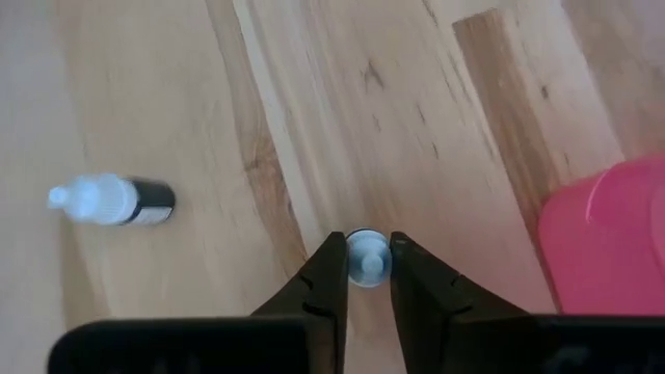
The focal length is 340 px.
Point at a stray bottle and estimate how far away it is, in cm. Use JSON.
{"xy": [105, 198], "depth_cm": 11.5}
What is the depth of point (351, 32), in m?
0.148
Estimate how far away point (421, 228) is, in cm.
13.8
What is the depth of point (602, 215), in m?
0.084
